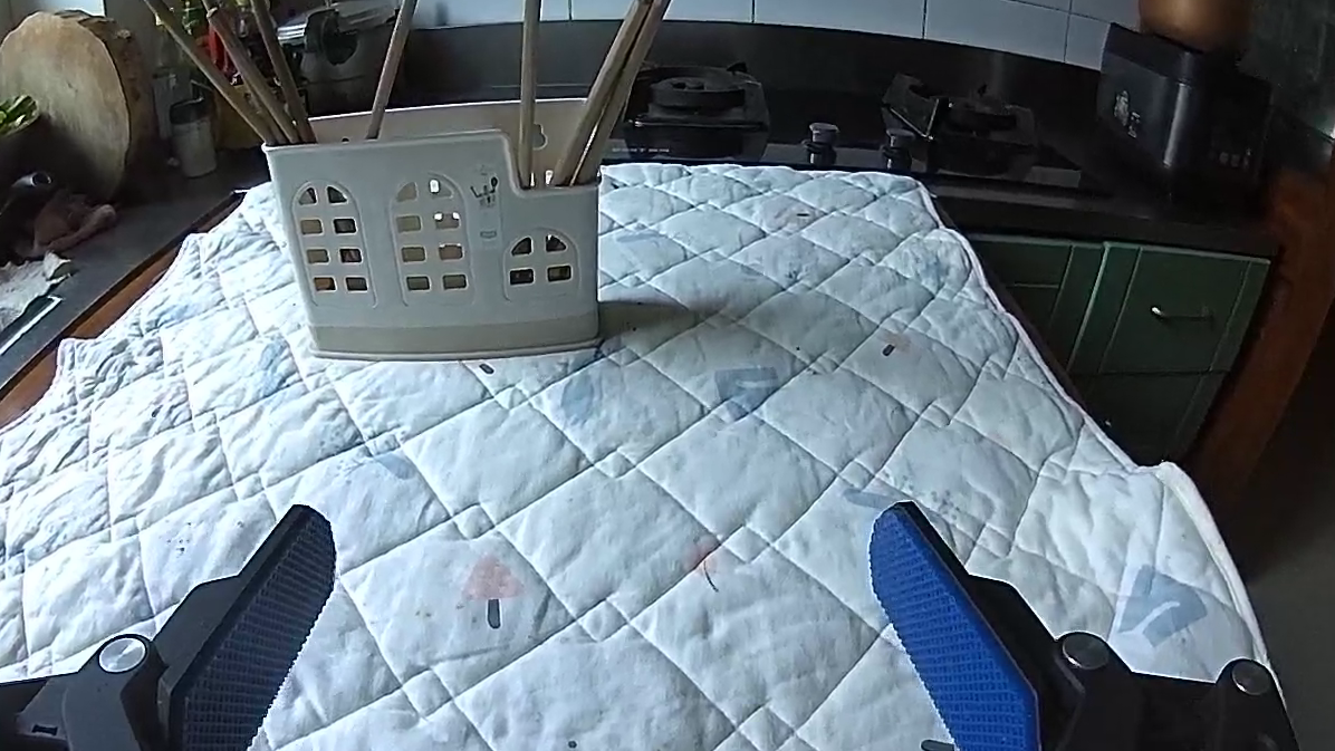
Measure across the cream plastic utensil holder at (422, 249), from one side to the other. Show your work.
Physical span ≈ 15.9 cm
Edges: (428, 107), (443, 358)
Span in the image = sqrt((443 - 428)^2 + (358 - 107)^2) = 251 px
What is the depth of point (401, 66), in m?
1.137
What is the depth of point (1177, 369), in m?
0.798
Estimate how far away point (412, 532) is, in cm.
30.2
